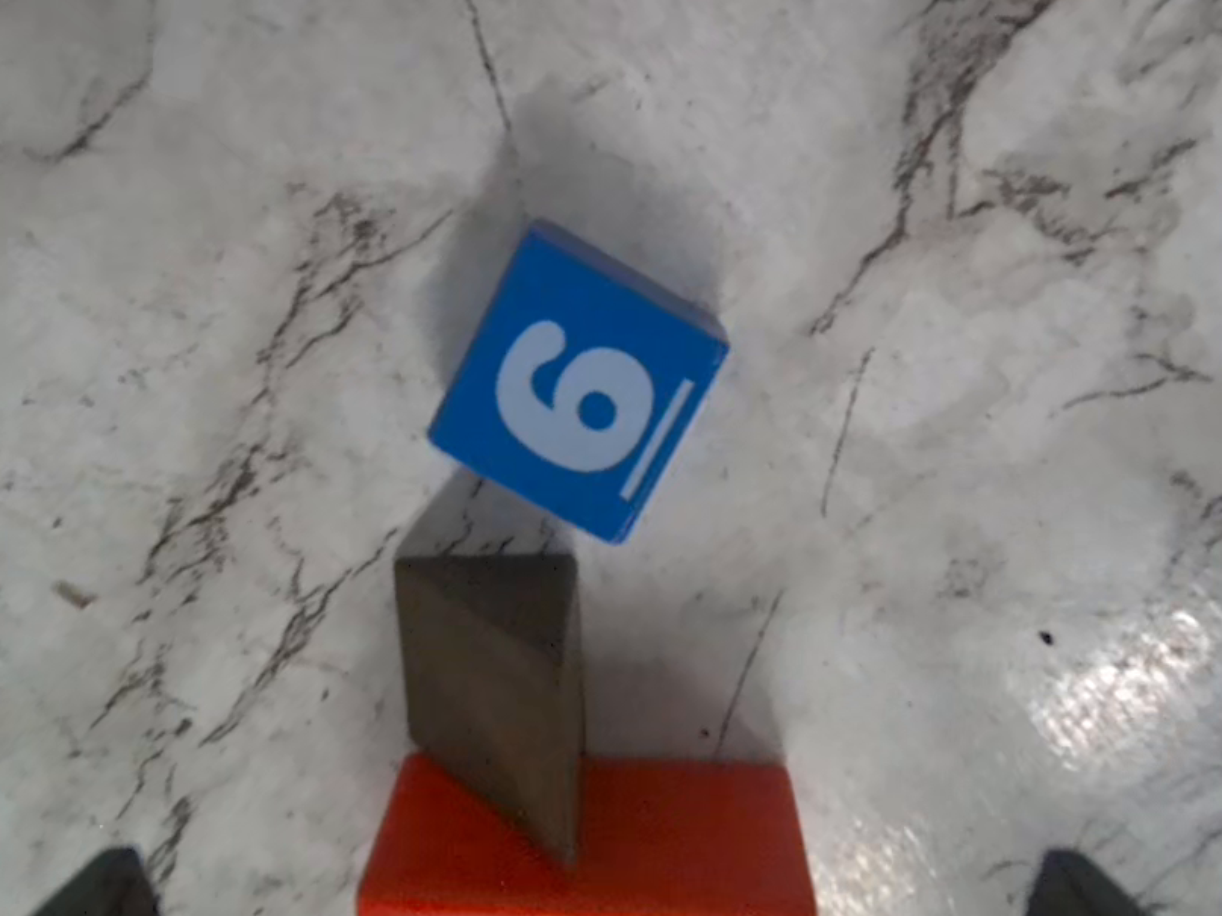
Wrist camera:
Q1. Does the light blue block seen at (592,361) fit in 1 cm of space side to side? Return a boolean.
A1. false

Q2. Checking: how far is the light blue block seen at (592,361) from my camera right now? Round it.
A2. 5 in

